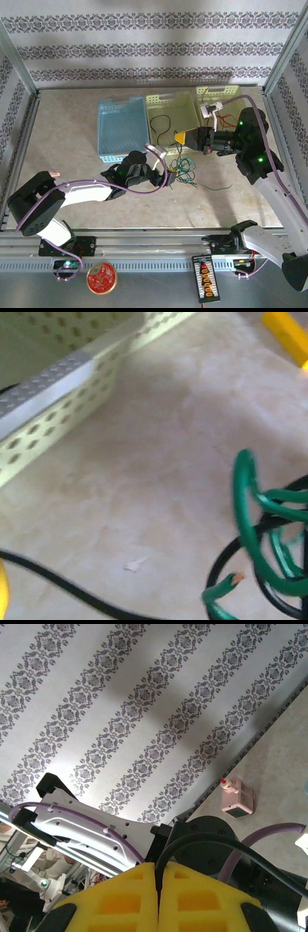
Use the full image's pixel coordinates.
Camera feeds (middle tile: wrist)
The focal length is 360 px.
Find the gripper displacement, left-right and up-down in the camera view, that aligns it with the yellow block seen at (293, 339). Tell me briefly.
Needs 146 millimeters right and 4 millimeters up to point at the yellow block seen at (293, 339).
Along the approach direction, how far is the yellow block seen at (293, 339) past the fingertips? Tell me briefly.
That'd be 350 millimeters.
